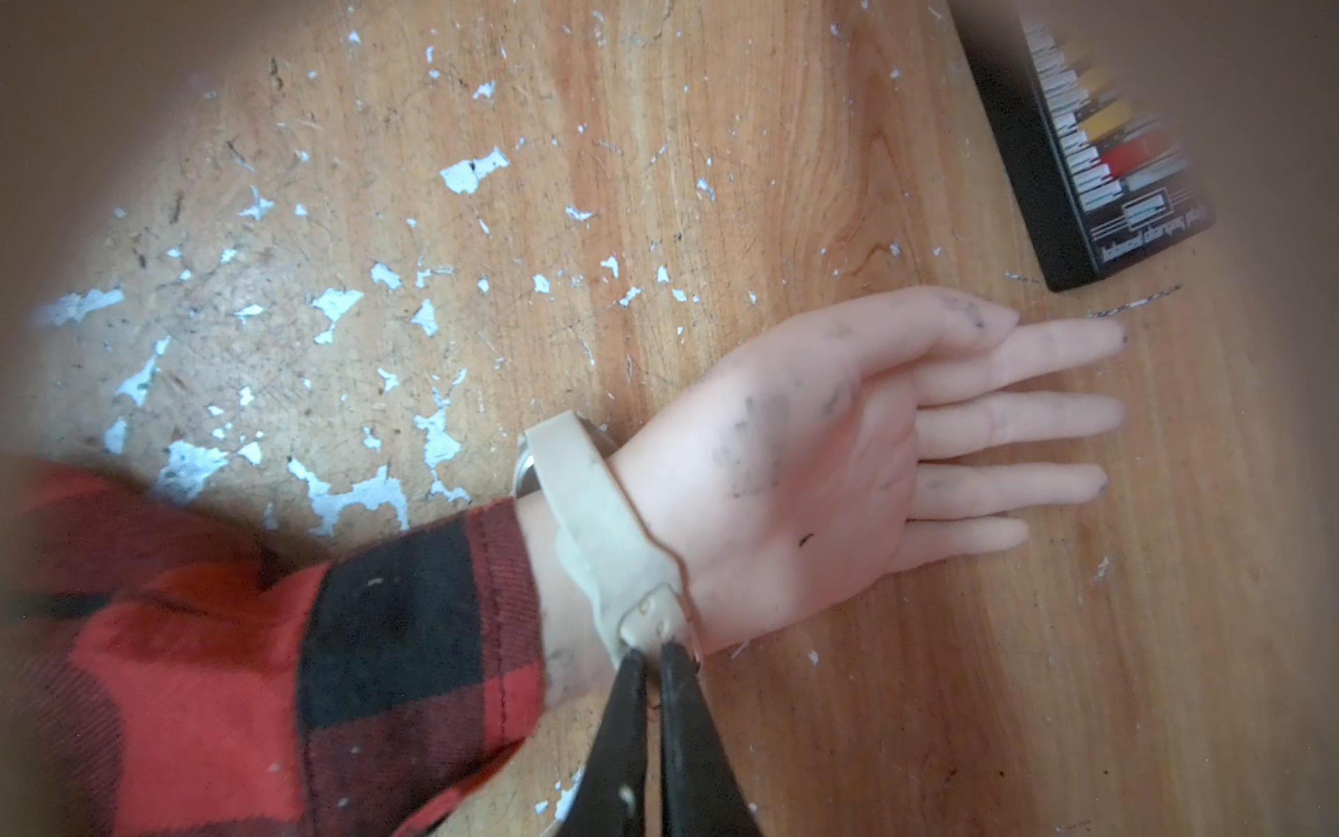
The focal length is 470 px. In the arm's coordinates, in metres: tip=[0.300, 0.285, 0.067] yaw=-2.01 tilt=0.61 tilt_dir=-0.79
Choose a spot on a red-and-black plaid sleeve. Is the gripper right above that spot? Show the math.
Red-and-black plaid sleeve: pixel (225, 702)
Spot straight below the gripper: (618, 601)
Offset right in the picture ~ -0.080 m
Offset up in the picture ~ -0.002 m
Picture right, in the arm's axes = (cos(yaw), sin(yaw)) = (cos(-2.01), sin(-2.01)) = (-0.425, -0.905)
Picture up, in the arm's axes = (-sin(yaw), cos(yaw)) = (0.905, -0.425)
Move = offset right * picture right + offset up * picture up = -0.080 * (-0.425, -0.905) + (-0.002) * (0.905, -0.425) = (0.032, 0.073) m
New position = tip + move = (0.300, 0.285) + (0.032, 0.073) = (0.332, 0.358) m
Length of the move = sqrt(0.032**2 + 0.073**2) = 0.080 m
Lined up (within 0.02 m)? 0.080 >= 0.02, so no
